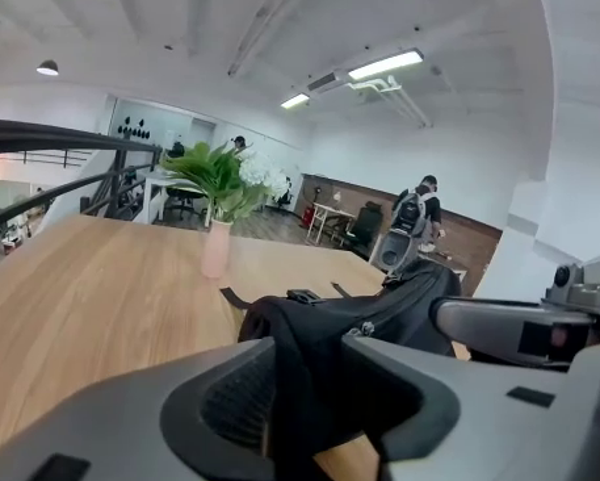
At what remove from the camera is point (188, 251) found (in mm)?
492

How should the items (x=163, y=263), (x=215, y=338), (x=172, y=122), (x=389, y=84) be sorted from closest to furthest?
(x=215, y=338), (x=163, y=263), (x=389, y=84), (x=172, y=122)

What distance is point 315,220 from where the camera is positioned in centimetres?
432.7

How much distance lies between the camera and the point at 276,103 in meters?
4.89

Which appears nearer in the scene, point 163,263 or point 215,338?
point 215,338

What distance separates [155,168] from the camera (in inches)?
88.97

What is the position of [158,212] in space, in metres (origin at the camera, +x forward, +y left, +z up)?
(2.576, 2.084, 0.420)

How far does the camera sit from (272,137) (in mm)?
5245

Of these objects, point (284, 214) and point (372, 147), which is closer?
point (372, 147)

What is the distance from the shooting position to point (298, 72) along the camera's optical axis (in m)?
3.53

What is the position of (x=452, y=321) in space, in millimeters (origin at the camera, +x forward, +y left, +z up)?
(102, -97, -52)

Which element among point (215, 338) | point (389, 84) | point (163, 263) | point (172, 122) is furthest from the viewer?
point (172, 122)

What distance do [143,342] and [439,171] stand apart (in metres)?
3.58

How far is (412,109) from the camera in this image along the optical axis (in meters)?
2.52

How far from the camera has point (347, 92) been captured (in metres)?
3.33

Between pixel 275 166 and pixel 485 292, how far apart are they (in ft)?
9.66

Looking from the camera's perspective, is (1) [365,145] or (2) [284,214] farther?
(2) [284,214]

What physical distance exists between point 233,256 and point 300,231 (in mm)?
3809

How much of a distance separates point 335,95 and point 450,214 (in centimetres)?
323.6

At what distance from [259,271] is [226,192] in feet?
0.79

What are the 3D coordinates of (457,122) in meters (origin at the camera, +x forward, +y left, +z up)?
(2.327, -2.437, 1.861)

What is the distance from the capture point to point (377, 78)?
2.31m

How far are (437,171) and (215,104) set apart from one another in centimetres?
529.8
